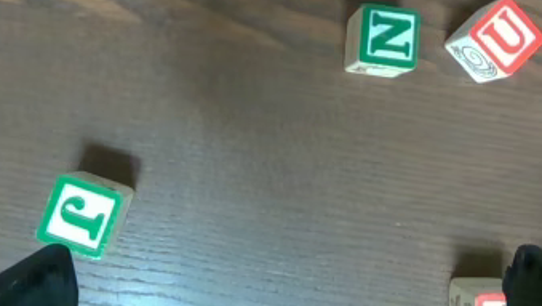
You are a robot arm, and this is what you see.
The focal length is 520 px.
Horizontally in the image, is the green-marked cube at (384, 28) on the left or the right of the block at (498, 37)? Left
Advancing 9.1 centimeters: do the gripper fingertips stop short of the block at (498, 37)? Yes
